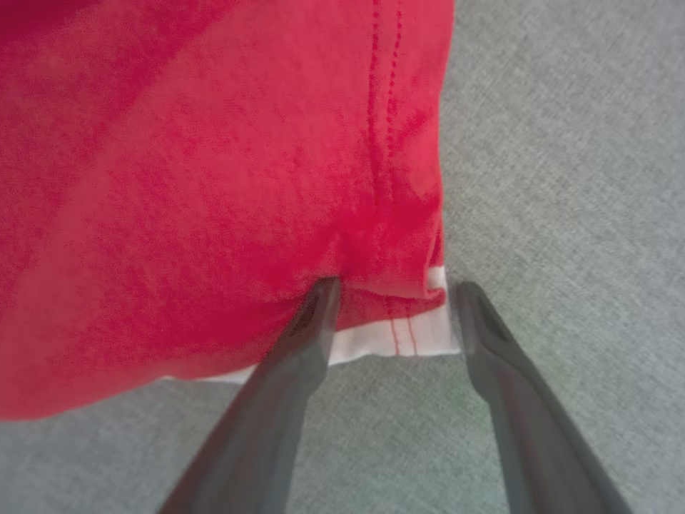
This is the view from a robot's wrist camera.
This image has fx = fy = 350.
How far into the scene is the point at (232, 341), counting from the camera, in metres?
~0.102 metres.

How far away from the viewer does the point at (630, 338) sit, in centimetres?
~9.6 centimetres.

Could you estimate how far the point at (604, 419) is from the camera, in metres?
~0.097 metres.

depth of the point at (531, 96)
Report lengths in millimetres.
~93 millimetres.

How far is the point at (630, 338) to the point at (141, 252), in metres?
~0.142 metres.

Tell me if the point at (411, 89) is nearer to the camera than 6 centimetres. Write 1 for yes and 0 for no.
0

